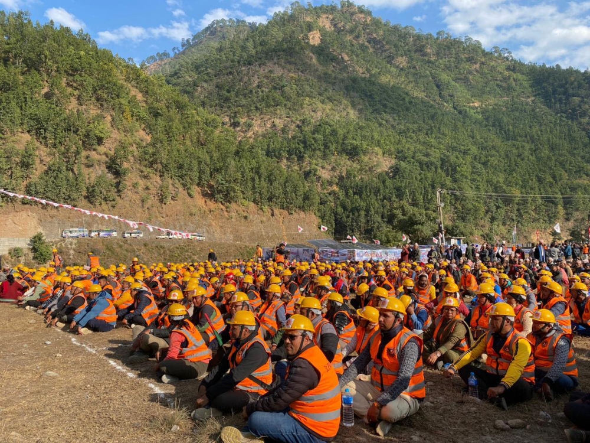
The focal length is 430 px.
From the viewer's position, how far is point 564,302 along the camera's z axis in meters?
6.85

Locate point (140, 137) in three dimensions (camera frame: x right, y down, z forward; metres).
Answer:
(-18.26, -9.85, 50.75)

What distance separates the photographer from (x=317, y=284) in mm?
9086

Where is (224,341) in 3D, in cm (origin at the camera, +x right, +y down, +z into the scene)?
(-132, 224, 809)

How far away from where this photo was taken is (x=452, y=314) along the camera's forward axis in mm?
6418

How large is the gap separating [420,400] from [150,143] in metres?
49.9

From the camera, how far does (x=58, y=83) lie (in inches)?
1800

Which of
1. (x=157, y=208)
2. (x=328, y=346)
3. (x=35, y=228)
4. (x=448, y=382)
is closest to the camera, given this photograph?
(x=328, y=346)

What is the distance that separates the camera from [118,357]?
26.3 ft

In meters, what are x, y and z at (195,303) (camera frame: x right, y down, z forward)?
(-1.60, 1.31, 6.91)

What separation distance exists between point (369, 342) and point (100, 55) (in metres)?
63.0

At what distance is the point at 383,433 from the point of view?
439 centimetres

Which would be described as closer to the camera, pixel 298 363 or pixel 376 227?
pixel 298 363

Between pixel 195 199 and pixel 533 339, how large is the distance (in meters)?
47.2

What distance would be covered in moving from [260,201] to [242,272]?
132 ft

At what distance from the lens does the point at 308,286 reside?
1245cm

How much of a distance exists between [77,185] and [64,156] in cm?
388

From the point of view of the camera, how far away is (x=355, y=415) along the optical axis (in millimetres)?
4844

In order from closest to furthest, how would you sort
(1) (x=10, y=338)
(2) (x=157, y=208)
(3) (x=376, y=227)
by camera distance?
1. (1) (x=10, y=338)
2. (2) (x=157, y=208)
3. (3) (x=376, y=227)

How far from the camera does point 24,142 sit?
40344 millimetres

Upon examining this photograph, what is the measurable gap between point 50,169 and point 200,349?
39646 mm

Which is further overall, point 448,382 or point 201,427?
point 448,382
